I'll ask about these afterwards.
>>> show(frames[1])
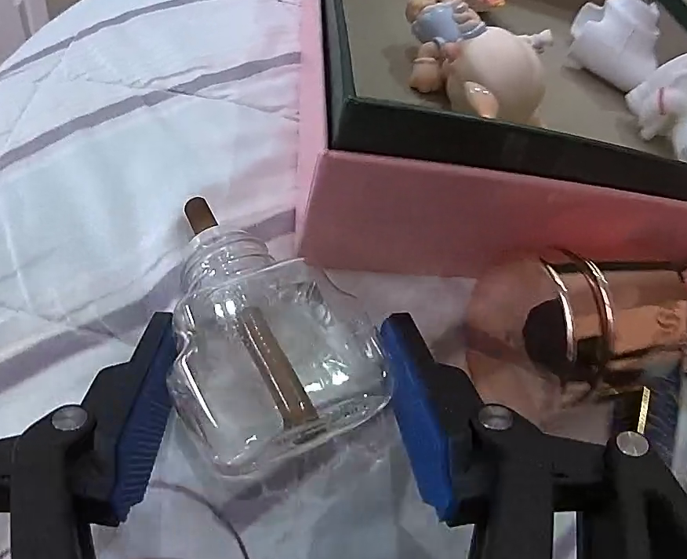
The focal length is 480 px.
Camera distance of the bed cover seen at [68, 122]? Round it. 14cm
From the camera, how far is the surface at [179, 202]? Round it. 14cm
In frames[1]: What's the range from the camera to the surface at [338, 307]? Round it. 12cm
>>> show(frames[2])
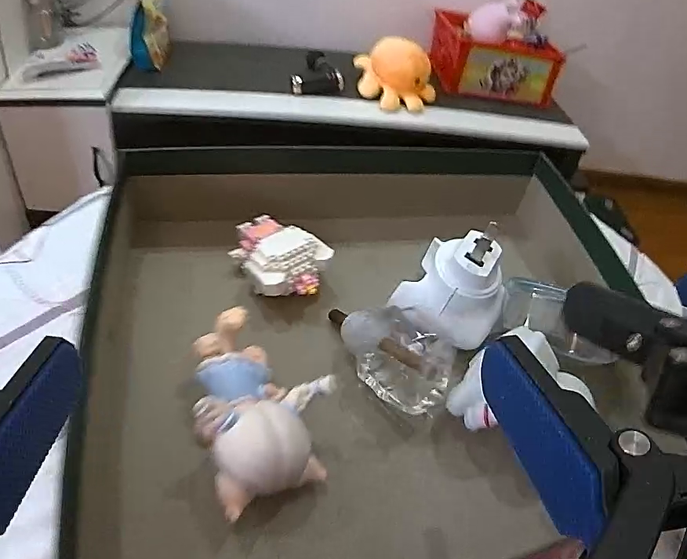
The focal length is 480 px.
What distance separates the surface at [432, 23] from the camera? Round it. 121cm
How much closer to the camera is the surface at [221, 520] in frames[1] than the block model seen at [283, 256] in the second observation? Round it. 16cm
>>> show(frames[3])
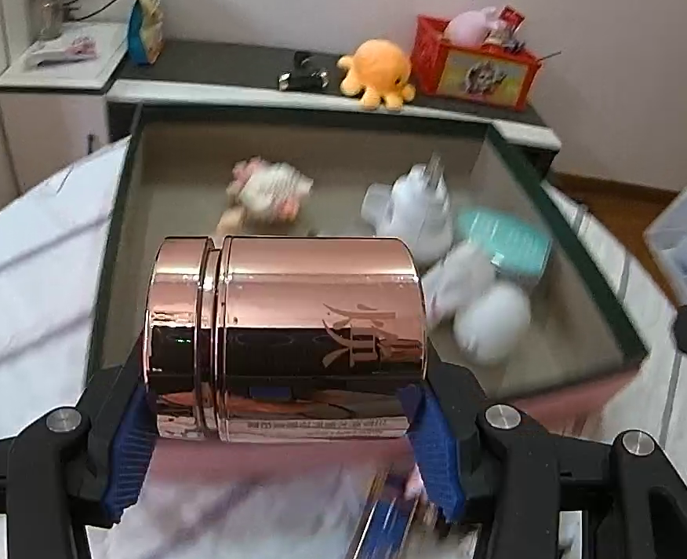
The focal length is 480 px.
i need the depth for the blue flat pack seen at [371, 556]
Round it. 19cm
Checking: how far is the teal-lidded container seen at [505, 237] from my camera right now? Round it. 30cm
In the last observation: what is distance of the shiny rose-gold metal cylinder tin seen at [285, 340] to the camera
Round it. 9cm
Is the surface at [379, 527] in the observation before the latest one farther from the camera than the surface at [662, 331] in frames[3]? no
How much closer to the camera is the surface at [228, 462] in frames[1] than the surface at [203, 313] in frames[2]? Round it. 15cm
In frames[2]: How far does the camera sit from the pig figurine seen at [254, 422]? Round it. 18cm
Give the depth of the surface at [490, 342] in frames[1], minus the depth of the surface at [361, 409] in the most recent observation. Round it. 3cm
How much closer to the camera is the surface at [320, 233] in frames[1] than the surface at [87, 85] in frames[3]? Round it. 78cm
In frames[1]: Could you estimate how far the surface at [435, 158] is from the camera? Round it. 11cm
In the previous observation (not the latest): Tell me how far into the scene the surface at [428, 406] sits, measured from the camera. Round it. 23cm
